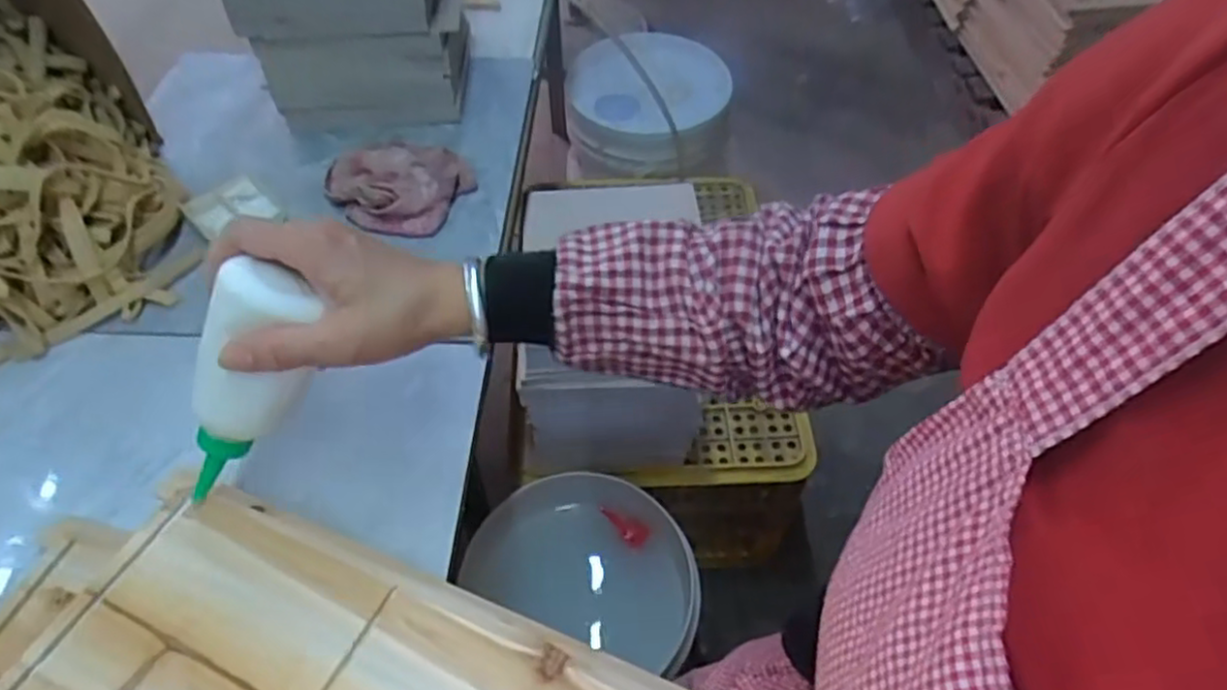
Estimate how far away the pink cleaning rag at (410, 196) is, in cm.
63.1
